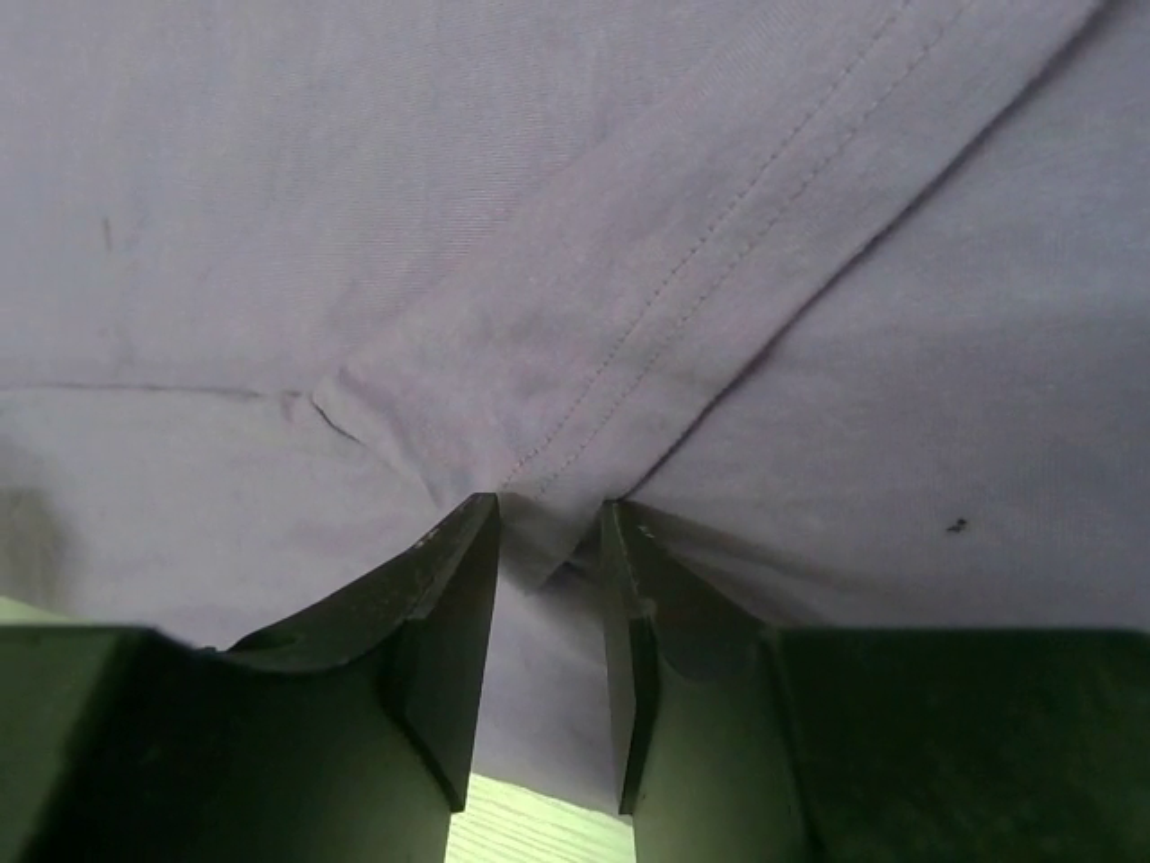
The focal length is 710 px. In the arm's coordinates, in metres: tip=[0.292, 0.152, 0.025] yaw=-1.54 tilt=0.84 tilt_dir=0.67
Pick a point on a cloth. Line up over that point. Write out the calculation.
Cloth: pixel (539, 180)
Where the gripper would land: (554, 516)
Gap right in the picture ≈ -0.005 m
Gap up in the picture ≈ 0.068 m
Picture right, in the arm's axes = (cos(yaw), sin(yaw)) = (cos(-1.54), sin(-1.54)) = (0.031, -1.000)
Picture up, in the arm's axes = (-sin(yaw), cos(yaw)) = (1.000, 0.031)
Move = gap right · picture right + gap up · picture up = -0.005 · (0.031, -1.000) + 0.068 · (1.000, 0.031) = (0.068, 0.007) m
Goal = tip + move = (0.292, 0.152) + (0.068, 0.007) = (0.360, 0.159) m
Distance to move = √(0.068² + 0.007²) = 0.068 m
Lined up already (within 0.02 m)? 0.068 ≥ 0.02, so no
